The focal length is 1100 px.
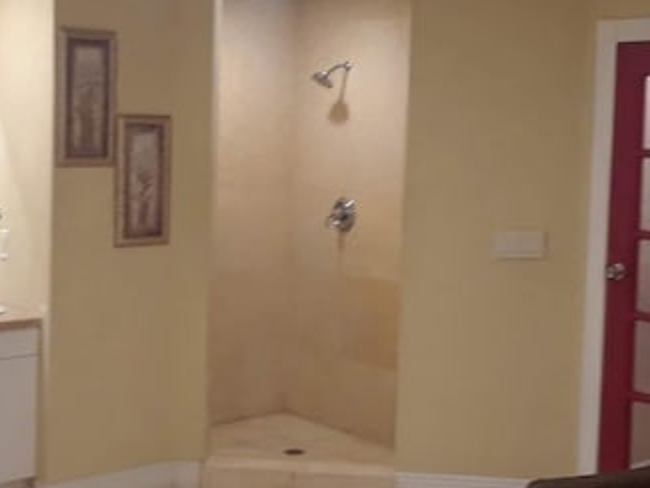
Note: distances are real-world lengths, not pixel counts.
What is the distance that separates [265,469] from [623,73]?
7.44ft

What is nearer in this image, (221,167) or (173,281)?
(173,281)

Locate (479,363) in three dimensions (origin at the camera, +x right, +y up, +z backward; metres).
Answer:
(0.65, -0.50, -4.63)

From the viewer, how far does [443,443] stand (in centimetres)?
469

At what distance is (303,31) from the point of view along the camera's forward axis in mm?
5851

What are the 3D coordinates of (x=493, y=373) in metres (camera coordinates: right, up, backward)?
(0.71, -0.55, -4.62)

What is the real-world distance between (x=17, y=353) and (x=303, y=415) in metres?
1.91

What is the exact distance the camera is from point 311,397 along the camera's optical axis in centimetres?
592

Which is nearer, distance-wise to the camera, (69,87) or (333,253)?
(69,87)

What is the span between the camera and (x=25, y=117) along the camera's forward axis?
15.0 ft

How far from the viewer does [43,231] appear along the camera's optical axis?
14.6 feet

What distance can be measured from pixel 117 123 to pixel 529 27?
5.71 ft

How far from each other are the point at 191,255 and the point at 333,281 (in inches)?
46.2

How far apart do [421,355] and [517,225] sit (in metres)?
0.69

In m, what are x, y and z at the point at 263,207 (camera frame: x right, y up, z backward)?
(-0.33, 0.20, -5.89)

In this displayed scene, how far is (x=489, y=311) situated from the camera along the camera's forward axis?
4599 millimetres

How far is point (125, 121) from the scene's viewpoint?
4.58 meters

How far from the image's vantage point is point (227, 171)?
18.8 feet

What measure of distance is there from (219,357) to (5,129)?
172 centimetres

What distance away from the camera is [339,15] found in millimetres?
5635
